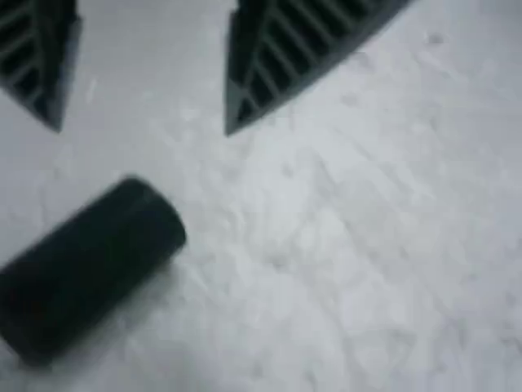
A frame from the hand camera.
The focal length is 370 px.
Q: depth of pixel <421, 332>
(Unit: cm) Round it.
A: ~19cm.
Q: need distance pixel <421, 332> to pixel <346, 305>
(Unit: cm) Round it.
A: ~4cm.
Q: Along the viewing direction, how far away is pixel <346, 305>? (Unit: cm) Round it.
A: ~18cm.
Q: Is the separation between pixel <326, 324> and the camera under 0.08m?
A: Nope.
